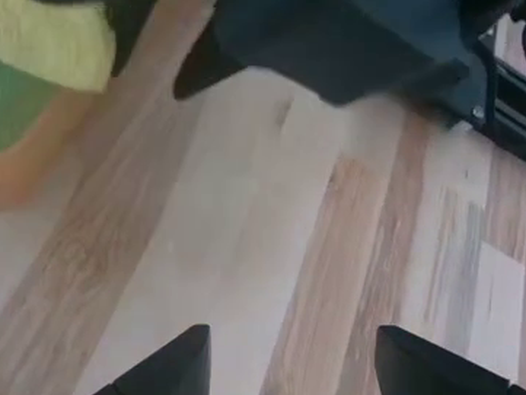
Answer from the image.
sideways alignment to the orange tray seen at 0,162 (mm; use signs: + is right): -111
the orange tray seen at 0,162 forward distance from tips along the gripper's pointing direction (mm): 95
